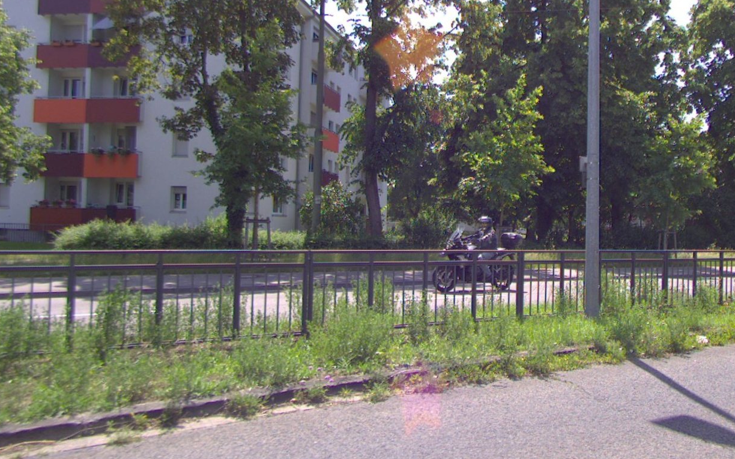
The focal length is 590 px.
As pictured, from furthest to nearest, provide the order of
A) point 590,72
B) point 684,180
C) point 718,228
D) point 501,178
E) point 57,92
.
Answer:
1. point 57,92
2. point 718,228
3. point 684,180
4. point 501,178
5. point 590,72

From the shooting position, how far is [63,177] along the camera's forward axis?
33.2m

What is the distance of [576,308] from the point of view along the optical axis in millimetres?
7719

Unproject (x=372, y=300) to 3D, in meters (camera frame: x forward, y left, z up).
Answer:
(7.67, -0.09, -0.87)

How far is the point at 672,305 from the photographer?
750 cm

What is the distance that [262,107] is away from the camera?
16.5 metres

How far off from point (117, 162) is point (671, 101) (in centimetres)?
2977

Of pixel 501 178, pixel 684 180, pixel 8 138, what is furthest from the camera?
pixel 684 180

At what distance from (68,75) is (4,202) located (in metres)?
7.13

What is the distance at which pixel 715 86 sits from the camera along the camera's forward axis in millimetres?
32864

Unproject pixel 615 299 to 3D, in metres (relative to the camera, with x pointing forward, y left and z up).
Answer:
(7.75, -3.39, -0.93)

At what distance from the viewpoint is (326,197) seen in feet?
77.2

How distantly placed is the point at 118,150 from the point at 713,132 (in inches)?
1325

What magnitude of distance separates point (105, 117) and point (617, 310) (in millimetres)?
30684

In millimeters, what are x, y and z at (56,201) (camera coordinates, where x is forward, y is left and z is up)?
(31667, 15364, 1378)

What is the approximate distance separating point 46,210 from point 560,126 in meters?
25.6

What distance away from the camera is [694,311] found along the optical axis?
7.34m

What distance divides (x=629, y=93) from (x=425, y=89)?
42.1 feet

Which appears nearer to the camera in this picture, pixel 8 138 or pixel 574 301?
pixel 574 301

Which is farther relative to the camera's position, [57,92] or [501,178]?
[57,92]

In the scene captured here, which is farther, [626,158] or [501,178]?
[626,158]

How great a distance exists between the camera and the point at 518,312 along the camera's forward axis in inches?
289

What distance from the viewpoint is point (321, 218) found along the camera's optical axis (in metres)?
23.5
